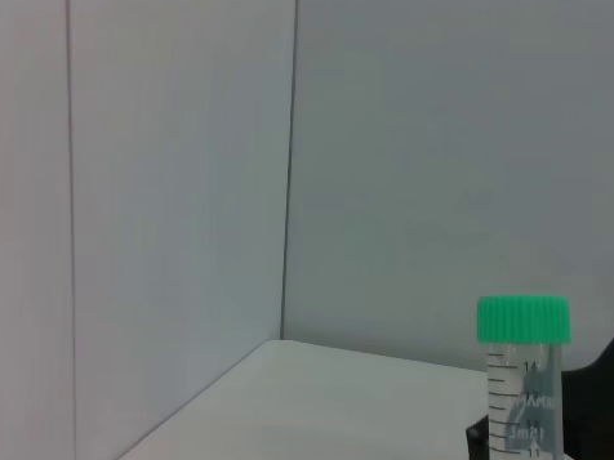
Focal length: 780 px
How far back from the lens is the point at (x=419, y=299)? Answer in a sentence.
The distance from the camera to the point at (x=419, y=299) is 79.7 cm.
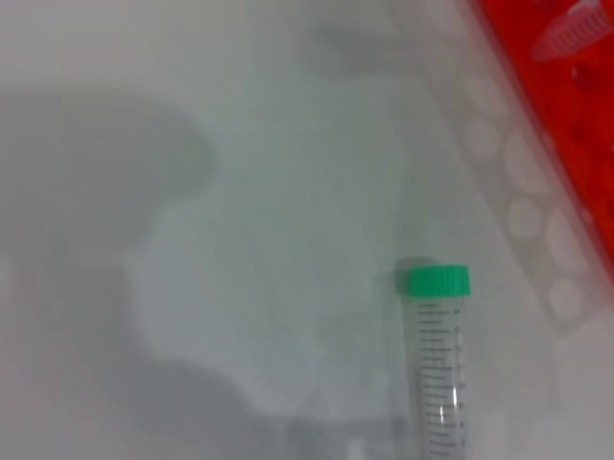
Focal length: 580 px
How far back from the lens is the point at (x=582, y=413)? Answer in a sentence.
The distance from the camera to the point at (x=582, y=413) is 21.9 cm.
